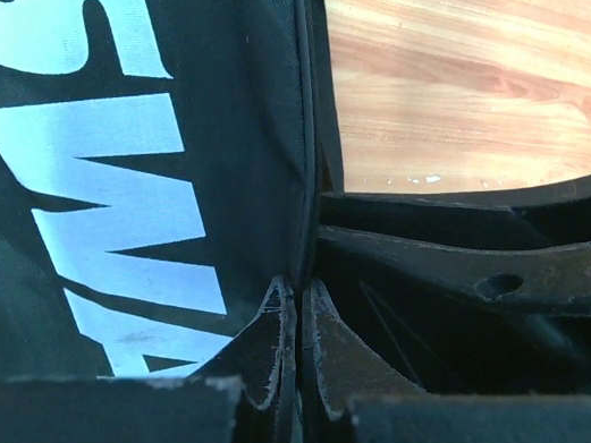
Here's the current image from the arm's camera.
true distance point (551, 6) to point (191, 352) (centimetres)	26.2
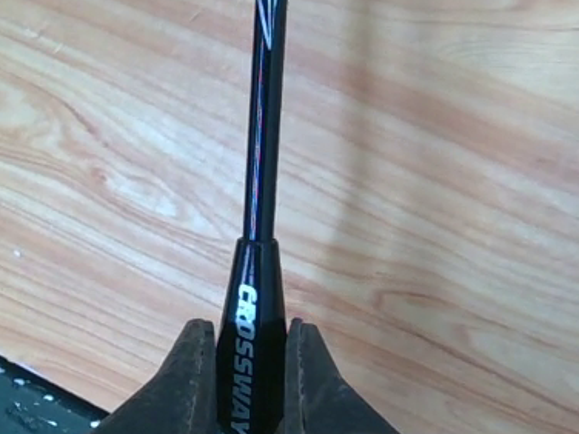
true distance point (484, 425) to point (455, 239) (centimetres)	5.4
